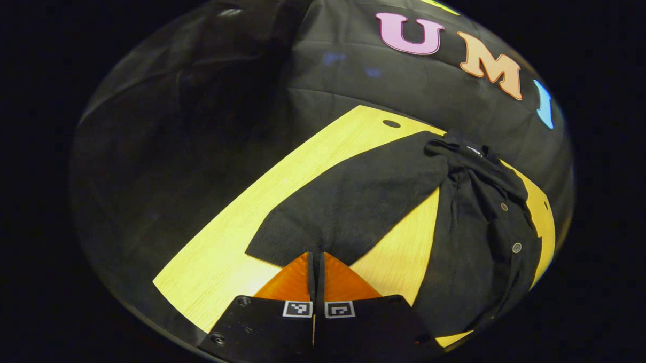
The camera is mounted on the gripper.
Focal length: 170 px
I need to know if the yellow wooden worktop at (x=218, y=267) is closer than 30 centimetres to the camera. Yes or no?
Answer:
yes
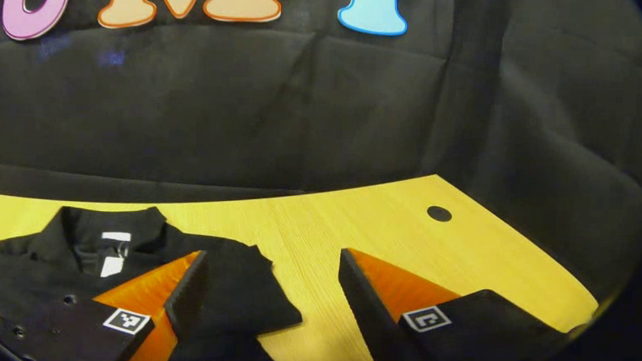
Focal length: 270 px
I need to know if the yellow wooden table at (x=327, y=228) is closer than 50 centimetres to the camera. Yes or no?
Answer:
yes
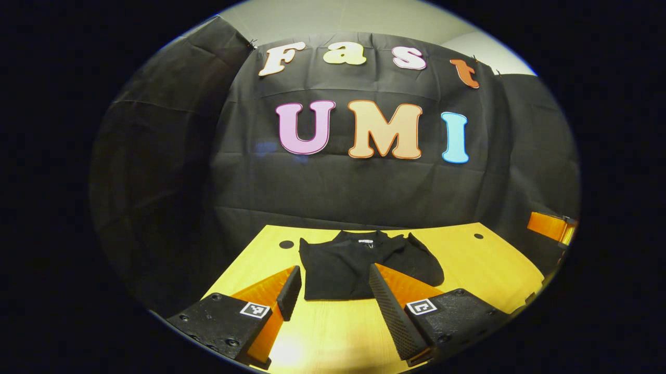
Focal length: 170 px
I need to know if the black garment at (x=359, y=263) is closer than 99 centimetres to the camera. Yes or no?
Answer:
yes
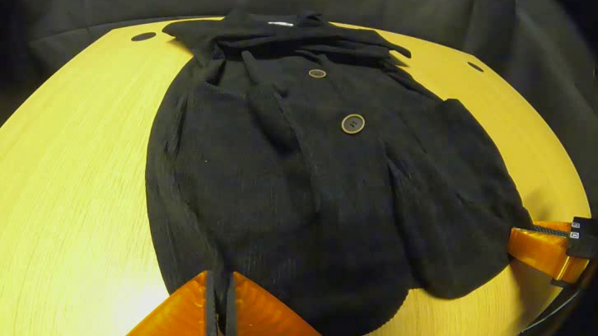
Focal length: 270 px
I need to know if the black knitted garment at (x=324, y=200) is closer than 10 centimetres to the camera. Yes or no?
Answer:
no
